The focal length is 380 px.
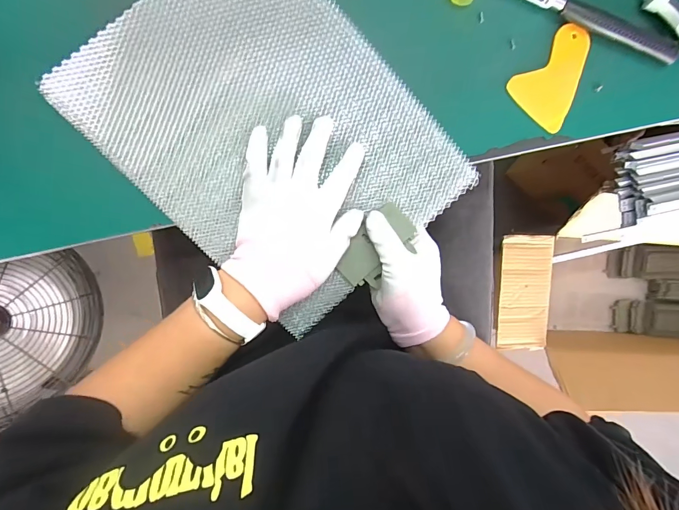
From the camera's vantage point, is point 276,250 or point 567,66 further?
point 567,66

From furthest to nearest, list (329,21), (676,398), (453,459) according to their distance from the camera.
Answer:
(676,398) > (329,21) > (453,459)

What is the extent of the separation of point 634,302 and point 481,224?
2.543 feet

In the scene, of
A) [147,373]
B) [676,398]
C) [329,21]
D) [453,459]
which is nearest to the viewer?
[453,459]

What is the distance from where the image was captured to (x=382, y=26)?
0.400 metres

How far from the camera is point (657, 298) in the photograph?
1.011 m

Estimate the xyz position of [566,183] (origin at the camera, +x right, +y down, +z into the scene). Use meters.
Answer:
(0.569, -0.179, 0.948)

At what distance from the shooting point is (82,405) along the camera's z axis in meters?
0.310

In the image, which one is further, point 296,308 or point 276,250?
point 296,308

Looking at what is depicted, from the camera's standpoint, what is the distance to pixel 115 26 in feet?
1.109

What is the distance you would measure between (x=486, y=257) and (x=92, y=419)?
0.496 metres

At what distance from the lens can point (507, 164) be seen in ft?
3.615

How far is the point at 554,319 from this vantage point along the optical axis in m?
1.021

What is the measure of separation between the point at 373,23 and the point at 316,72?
0.100 m

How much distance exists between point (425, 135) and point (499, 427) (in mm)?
264

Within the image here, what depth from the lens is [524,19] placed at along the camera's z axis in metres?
0.379

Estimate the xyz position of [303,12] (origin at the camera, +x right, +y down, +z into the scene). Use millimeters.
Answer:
(-33, -225, 352)

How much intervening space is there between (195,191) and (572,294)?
1016mm

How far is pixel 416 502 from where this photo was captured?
215 millimetres

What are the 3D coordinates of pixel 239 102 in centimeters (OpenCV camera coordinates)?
(-9.5, -14.5, 36.0)

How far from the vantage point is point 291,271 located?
0.330 m

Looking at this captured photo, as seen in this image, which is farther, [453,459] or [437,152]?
[437,152]

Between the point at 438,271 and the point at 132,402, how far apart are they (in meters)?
0.298
